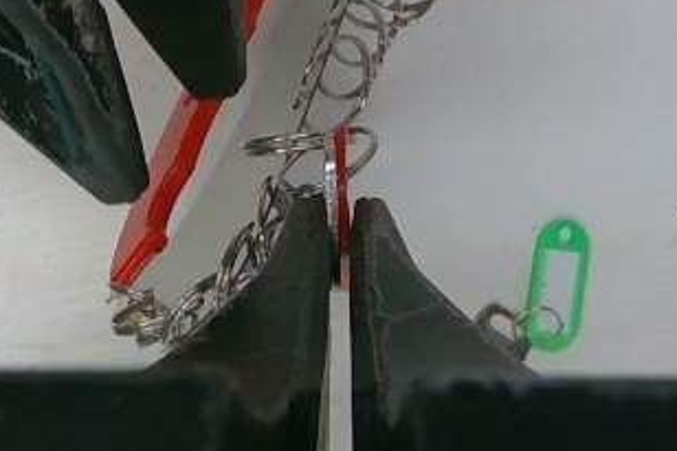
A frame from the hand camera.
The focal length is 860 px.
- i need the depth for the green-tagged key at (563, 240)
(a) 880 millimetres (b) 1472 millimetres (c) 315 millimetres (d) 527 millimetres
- c
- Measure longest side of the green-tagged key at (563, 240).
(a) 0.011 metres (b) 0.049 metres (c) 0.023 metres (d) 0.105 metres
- b
